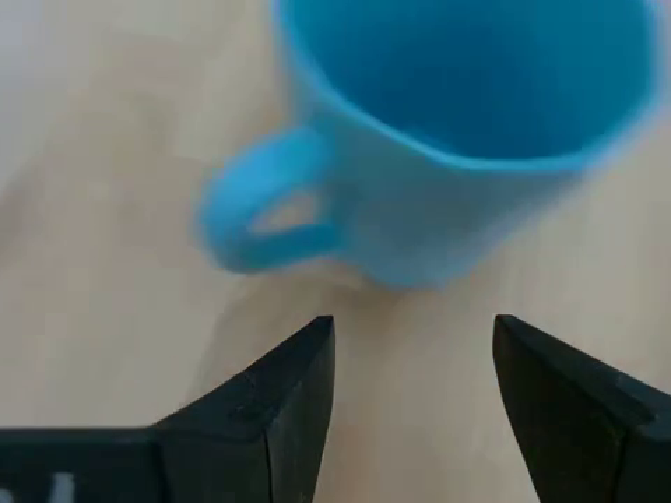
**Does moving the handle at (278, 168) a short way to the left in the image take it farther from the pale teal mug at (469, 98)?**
yes

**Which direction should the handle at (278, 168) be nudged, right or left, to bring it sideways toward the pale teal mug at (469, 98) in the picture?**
right

